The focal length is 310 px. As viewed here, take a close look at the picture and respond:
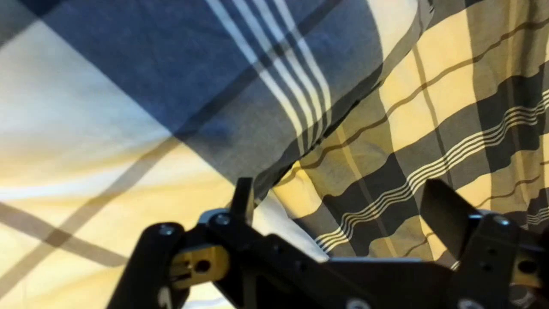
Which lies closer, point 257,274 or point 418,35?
point 257,274

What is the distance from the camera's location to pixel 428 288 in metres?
0.08

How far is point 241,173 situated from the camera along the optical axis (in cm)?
20.5

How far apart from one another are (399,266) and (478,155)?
1.815 ft

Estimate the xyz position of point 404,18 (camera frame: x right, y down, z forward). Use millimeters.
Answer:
(98, -105, 241)

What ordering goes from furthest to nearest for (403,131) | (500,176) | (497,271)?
(500,176), (403,131), (497,271)

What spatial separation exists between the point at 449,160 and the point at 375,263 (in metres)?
0.51

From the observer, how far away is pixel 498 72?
48.2 centimetres

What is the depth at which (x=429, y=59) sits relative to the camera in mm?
430

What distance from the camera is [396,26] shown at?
23.6cm

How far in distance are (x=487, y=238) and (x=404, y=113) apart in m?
0.39

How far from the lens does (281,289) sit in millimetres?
82

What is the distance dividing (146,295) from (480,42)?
525mm

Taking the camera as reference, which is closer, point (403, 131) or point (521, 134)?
point (403, 131)

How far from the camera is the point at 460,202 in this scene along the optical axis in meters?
0.13

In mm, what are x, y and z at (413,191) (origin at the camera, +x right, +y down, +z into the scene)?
(234, 61, 539)

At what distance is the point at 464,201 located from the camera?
0.13 meters

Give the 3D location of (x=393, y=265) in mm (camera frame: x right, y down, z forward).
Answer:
(35, 33, 93)

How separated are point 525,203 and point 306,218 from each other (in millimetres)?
498

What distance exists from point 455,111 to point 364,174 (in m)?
0.17

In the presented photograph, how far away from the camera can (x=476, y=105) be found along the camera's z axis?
19.60 inches

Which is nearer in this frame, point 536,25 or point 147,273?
point 147,273

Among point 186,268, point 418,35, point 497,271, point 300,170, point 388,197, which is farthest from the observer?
point 388,197
